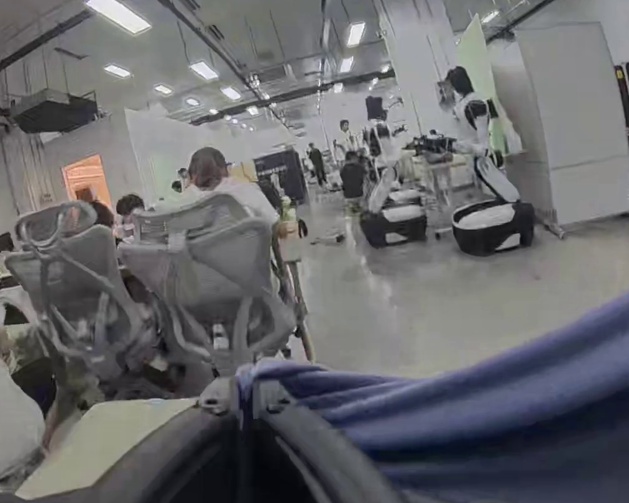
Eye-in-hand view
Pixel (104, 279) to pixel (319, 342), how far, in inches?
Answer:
51.6 in
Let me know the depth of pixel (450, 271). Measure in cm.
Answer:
265.7 cm
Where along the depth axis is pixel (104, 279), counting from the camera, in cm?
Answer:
127.3 cm
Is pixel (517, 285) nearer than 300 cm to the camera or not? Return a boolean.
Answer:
True
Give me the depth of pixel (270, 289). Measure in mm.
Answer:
1236 mm
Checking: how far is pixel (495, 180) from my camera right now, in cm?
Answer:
273.4 cm
